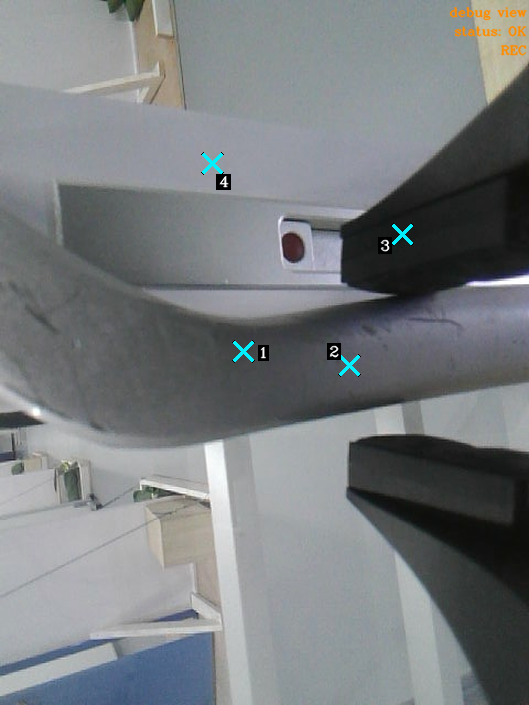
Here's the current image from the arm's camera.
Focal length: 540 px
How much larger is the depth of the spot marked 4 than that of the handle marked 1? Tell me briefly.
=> Looks like 16.5 cm.
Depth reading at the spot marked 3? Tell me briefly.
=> About 8.8 cm.
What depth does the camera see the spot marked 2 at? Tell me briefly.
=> Around 9.8 cm.
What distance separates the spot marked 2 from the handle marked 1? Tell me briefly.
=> About 2.3 cm.
